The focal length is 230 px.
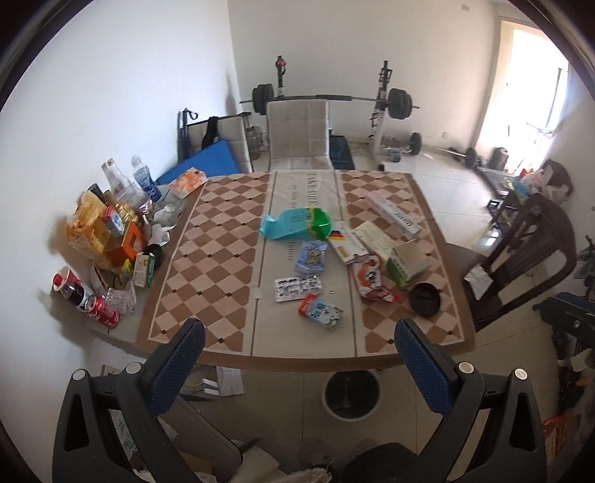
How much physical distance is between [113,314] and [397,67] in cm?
284.7

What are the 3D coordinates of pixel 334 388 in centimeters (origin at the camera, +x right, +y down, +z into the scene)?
(15.5, 61.8, 89.0)

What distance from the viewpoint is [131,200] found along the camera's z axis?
65.2 cm

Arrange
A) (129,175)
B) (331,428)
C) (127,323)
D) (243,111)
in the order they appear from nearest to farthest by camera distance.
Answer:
(127,323) → (129,175) → (331,428) → (243,111)

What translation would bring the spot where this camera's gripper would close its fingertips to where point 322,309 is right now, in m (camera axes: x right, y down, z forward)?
(0.045, 0.085, 0.331)

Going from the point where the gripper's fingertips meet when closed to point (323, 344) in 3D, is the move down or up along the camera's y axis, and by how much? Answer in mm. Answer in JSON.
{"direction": "down", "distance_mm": 160}

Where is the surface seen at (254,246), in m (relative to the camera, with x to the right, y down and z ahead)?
(-0.124, -0.015, 0.608)

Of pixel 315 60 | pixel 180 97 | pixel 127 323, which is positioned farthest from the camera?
pixel 315 60

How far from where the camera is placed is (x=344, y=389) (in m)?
0.889

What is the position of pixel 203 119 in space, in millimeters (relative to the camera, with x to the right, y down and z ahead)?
(-707, -964, 1342)

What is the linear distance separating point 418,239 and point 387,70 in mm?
1907

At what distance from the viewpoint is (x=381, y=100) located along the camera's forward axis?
5.701ft

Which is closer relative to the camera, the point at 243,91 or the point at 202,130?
the point at 202,130

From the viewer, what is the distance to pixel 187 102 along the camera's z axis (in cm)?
107.8

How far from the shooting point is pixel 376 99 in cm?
176.6

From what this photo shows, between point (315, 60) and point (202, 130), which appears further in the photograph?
point (315, 60)

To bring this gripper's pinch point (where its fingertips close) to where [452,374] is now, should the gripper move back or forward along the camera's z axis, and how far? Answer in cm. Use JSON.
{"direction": "back", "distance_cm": 7.1}

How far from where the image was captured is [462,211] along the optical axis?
5.708ft

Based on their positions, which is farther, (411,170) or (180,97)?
(411,170)

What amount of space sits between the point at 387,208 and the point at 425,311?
12.77 inches

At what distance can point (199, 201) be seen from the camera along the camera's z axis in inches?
29.44

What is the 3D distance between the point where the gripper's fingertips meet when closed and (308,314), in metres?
0.341

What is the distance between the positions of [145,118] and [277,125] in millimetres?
818

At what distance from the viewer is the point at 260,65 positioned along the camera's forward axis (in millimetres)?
1749

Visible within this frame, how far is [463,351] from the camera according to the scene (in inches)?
15.95

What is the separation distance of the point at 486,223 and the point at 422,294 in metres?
1.945

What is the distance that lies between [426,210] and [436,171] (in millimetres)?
1986
